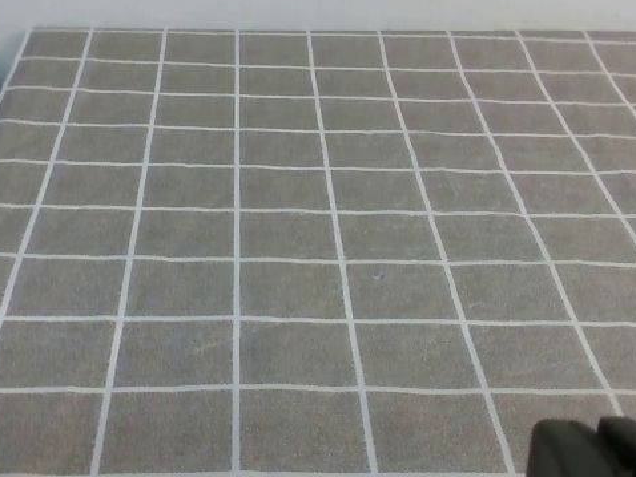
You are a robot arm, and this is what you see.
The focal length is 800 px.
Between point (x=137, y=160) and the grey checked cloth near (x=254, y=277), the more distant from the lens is point (x=137, y=160).
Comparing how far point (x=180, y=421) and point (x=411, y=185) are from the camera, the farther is point (x=411, y=185).
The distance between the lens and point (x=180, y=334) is 12.9 inches.
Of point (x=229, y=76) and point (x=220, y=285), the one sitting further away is point (x=229, y=76).
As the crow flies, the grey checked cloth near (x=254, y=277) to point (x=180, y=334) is 1.9 inches.
